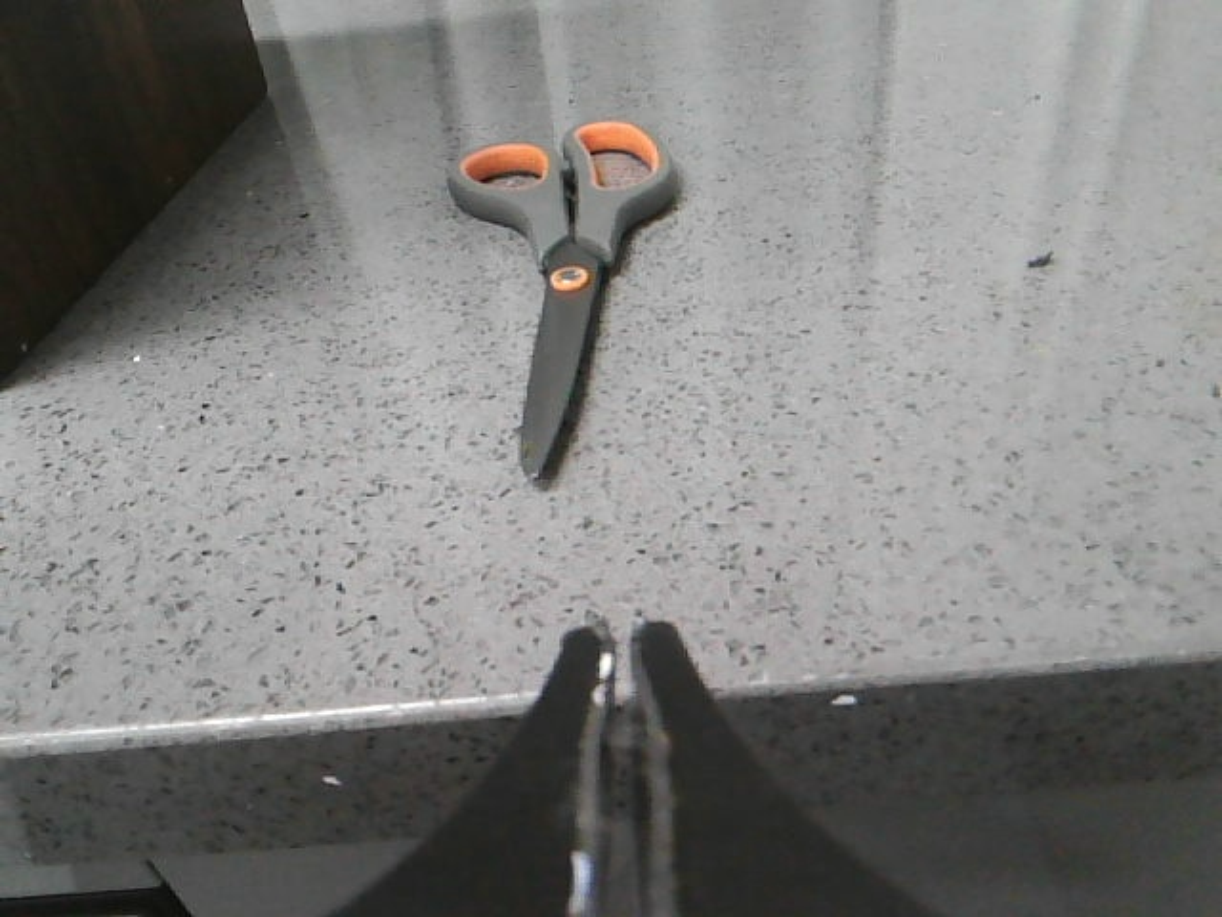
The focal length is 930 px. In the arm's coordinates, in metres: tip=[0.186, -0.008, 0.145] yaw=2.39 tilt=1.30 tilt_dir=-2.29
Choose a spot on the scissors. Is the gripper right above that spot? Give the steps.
Scissors: pixel (564, 251)
Spot straight below the gripper: (652, 854)
Offset right in the image ≈ -0.017 m
Offset up in the image ≈ 0.184 m
Image right, in the arm's axes = (cos(yaw), sin(yaw)) = (cos(2.39), sin(2.39)) = (-0.731, 0.683)
Image up, in the arm's axes = (-sin(yaw), cos(yaw)) = (-0.683, -0.731)
Move = offset right × image right + offset up × image up = -0.017 × (-0.731, 0.683) + 0.184 × (-0.683, -0.731) = (-0.113, -0.146) m
New position = tip + move = (0.186, -0.008) + (-0.113, -0.146) = (0.073, -0.154) m
Length of the move = √((-0.113)² + (-0.146)²) = 0.185 m
Lined up (within 0.02 m)? 0.185 ≥ 0.02, so no
